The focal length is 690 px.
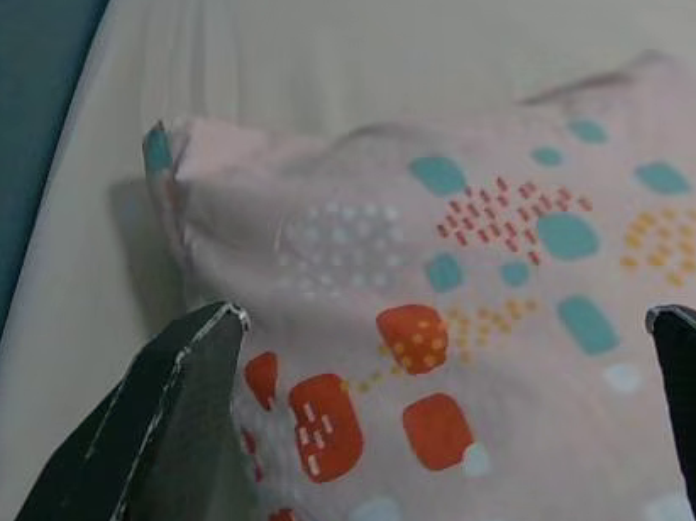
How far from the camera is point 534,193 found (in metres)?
0.32

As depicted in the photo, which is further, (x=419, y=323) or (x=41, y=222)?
(x=41, y=222)

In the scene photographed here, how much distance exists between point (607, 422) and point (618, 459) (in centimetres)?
1.4

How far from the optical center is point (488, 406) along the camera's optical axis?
10.18 inches

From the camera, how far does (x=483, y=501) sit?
24.2cm

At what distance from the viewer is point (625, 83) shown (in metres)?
0.40

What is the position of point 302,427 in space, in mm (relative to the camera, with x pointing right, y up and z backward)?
(-17, -62, -263)

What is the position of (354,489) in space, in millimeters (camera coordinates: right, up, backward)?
(3, -80, -246)

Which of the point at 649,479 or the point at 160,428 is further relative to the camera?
the point at 649,479

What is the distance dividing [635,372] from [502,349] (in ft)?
0.17

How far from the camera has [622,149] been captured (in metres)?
0.35

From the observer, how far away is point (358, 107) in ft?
1.55

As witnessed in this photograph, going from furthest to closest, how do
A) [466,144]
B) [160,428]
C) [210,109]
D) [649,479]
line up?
[210,109], [466,144], [649,479], [160,428]

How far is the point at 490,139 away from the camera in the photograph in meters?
0.35

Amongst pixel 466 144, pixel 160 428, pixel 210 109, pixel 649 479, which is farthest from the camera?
pixel 210 109

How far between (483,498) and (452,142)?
0.17 metres

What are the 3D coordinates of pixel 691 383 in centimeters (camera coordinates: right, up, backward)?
(4.8, -1.7, -9.4)

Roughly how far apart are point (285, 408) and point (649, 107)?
0.27m

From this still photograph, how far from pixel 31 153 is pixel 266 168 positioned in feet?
0.58

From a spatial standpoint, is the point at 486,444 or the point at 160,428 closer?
the point at 160,428

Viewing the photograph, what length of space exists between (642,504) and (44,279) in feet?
1.04

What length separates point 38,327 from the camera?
373 millimetres

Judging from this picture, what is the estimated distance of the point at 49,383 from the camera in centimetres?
35.3
